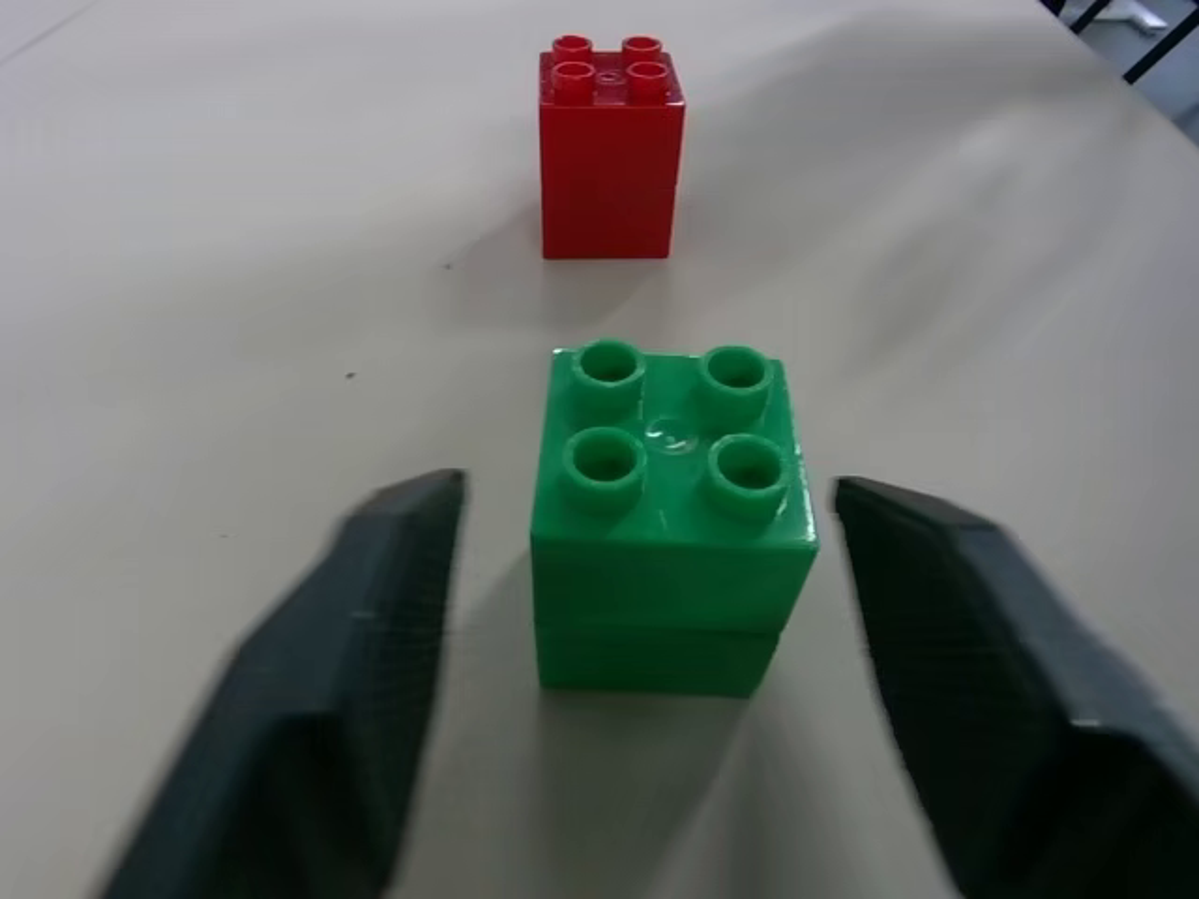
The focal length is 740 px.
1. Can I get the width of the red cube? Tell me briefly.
About 3.1 centimeters across.
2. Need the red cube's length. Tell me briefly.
About 4.7 centimeters.
